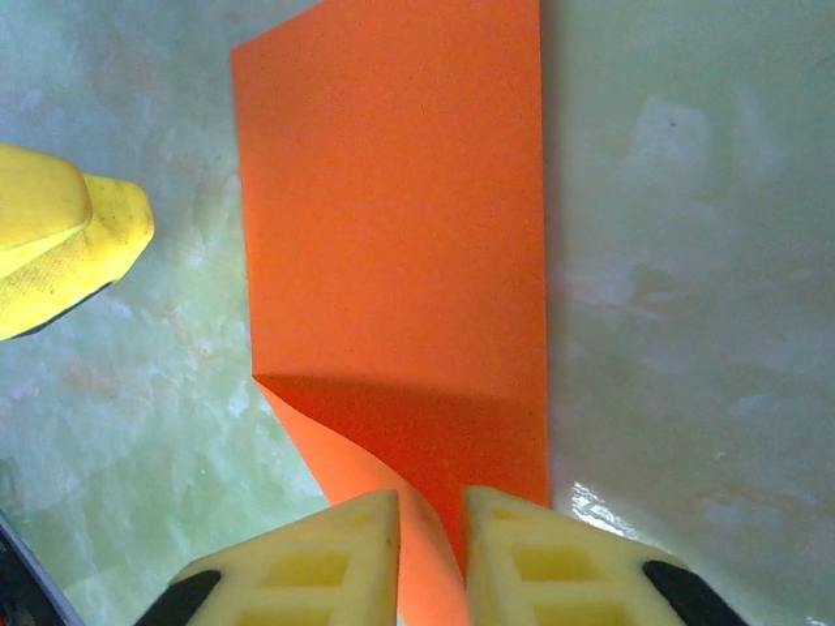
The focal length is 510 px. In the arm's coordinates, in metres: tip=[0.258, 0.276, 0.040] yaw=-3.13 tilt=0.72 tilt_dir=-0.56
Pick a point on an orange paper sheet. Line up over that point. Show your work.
Orange paper sheet: pixel (389, 114)
Where the gripper would land: (494, 470)
Offset right in the image ~ -0.027 m
Offset up in the image ~ 0.082 m
Image right, in the arm's axes = (cos(yaw), sin(yaw)) = (cos(-3.13), sin(-3.13)) = (-1.000, -0.012)
Image up, in the arm's axes = (-sin(yaw), cos(yaw)) = (0.012, -1.000)
Move = offset right * image right + offset up * image up = -0.027 * (-1.000, -0.012) + 0.082 * (0.012, -1.000) = (0.028, -0.082) m
Goal = tip + move = (0.258, 0.276) + (0.028, -0.082) = (0.286, 0.194) m
Length of the move = sqrt(0.028**2 + (-0.082)**2) = 0.087 m
Lined up already (within 0.02 m)? 0.087 >= 0.02, so no
